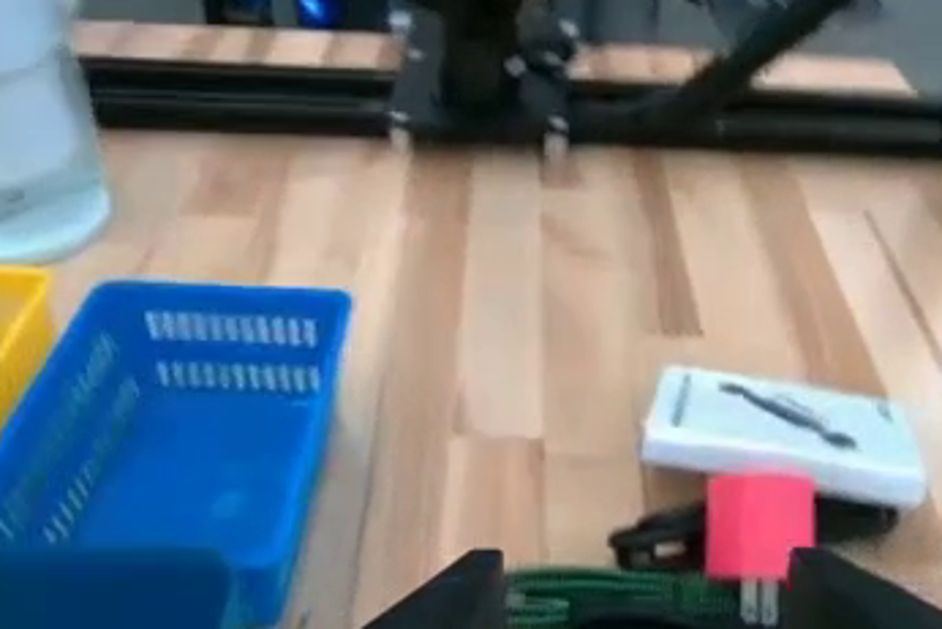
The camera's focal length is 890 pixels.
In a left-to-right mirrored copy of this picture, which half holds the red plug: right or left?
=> Left
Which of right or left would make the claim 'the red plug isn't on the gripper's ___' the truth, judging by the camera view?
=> Left
